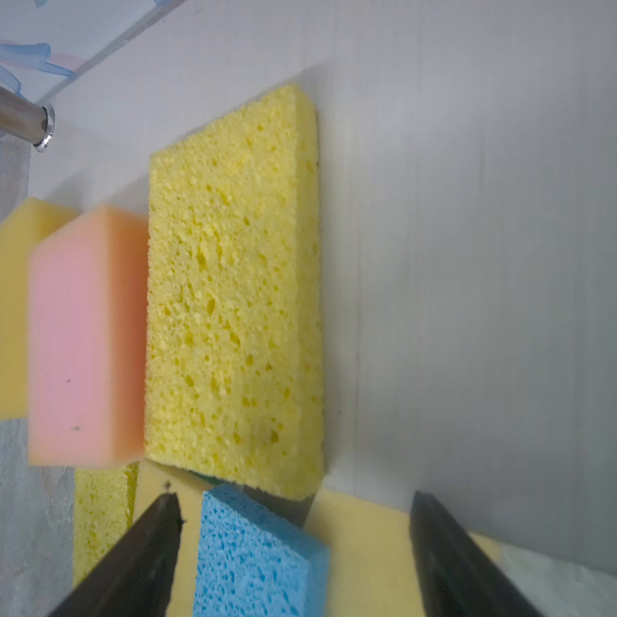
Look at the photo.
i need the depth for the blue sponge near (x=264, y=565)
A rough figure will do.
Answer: ~160 millimetres
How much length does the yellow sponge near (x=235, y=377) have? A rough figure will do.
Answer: ~120 millimetres
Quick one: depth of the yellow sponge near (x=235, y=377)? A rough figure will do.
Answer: ~118 millimetres
